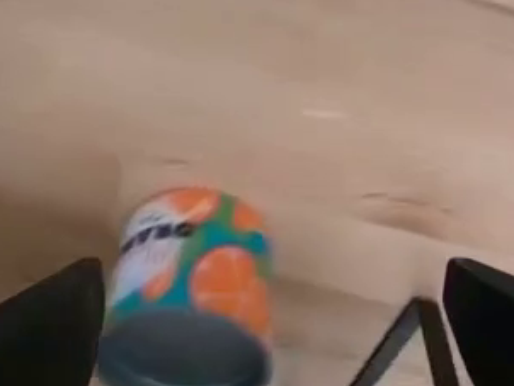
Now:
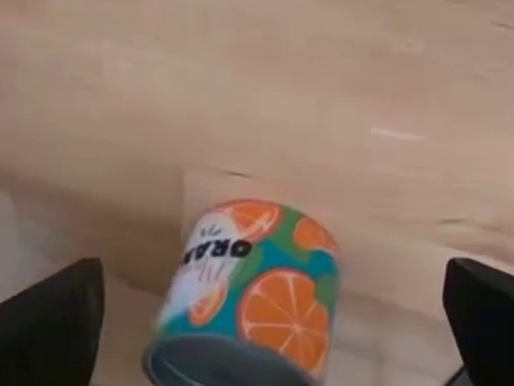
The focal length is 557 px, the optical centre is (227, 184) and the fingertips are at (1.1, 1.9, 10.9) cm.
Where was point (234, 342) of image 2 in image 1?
[188, 313]
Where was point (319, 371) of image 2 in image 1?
[267, 339]
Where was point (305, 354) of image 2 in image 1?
[254, 321]
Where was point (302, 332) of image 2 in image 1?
[247, 302]
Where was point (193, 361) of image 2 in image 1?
[143, 345]
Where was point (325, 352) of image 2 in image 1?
[269, 322]
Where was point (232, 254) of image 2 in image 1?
[176, 235]
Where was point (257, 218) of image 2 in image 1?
[197, 202]
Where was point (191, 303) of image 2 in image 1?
[141, 283]
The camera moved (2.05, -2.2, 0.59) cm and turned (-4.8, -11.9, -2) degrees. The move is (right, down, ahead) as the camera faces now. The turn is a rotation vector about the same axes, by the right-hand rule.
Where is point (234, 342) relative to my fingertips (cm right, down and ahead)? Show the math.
Same point in image 1: (188, 313)
Lens distortion: small
Without the rotation = (188, 313) rotated by (4.8, 11.9, 2) degrees = (300, 266)
Disparity in y = 266 - 342 = -76 px
Pixels from centre = 266 - 184 = 82 px
Depth = (focal length * move down - pixels from centre * move ahead) / disparity = (557 * (-2.2) - 82 * 0.59) / (-76) = (-1225.4 - 48.38) / (-76) = -1273.78 / (-76) = 16.8 cm
Right of the camera = (x - centre x) * depth / focal length = (234 - 227) * 16.8 / 557 = 0.2 cm
Down from the camera = (y - centre y) * depth / focal length = (342 - 184) * 16.8 / 557 = 4.8 cm
Offset = (right, down, depth) - fingertips = (0.2, 4.8, 16.8) - (1.1, 1.9, 10.9) = (-0.9, 2.9, 5.9) cm
Between the fingers? no
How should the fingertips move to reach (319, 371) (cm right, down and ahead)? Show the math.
Same point in image 1: (267, 339)
Lens distortion: small
Without the rotation = (267, 339) rotated by (4.8, 11.9, 2) degrees = (380, 298)
Disparity in y = 298 - 371 = -73 px
Pixels from centre = 298 - 184 = 114 px
Depth = (focal length * move down - pixels from centre * move ahead) / disparity = (557 * (-2.2) - 114 * 0.59) / (-73) = (-1225.4 - 67.26) / (-73) = -1292.66 / (-73) = 17.7 cm
Right of the camera = (x - centre x) * depth / focal length = (319 - 227) * 17.7 / 557 = 2.9 cm
Down from the camera = (y - centre y) * depth / focal length = (371 - 184) * 17.7 / 557 = 5.9 cm
Offset = (right, down, depth) - fingertips = (2.9, 5.9, 17.7) - (1.1, 1.9, 10.9) = (1.8, 4.0, 6.8) cm
Between the fingers? no
